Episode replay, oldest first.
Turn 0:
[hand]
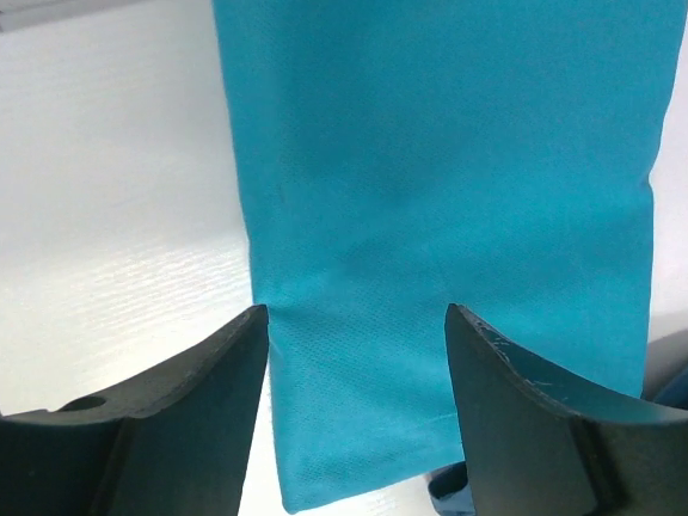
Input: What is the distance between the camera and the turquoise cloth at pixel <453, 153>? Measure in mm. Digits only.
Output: 204
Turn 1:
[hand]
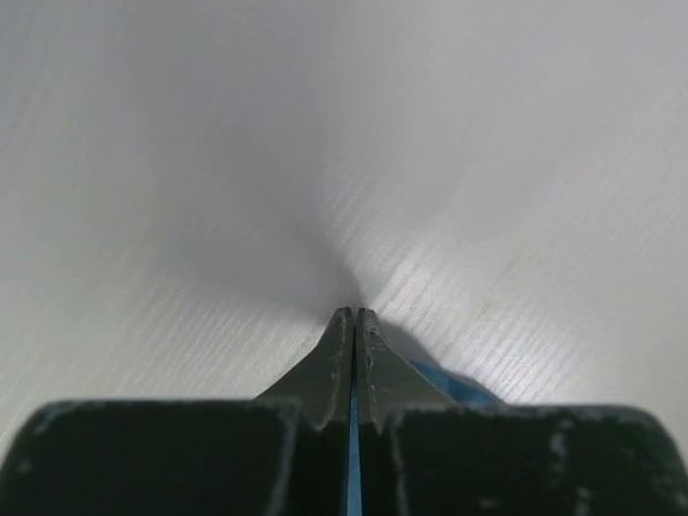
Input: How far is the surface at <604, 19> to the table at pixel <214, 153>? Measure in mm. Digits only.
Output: 116
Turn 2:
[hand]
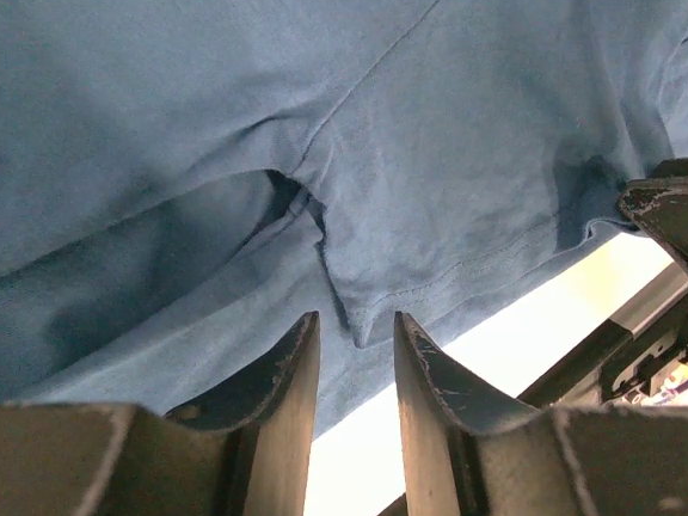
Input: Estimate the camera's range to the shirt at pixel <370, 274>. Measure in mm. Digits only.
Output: 167
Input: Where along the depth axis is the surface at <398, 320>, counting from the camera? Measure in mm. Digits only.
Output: 130
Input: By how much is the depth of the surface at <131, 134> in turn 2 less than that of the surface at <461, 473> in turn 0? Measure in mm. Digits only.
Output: 136
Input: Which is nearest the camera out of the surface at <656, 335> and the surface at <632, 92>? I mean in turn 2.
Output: surface at <632, 92>
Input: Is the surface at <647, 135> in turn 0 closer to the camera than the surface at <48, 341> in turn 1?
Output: No.
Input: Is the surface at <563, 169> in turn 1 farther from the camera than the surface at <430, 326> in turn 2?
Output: No.
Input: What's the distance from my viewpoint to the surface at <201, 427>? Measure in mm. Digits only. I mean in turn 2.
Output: 41
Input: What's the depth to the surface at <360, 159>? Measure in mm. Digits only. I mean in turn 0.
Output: 195
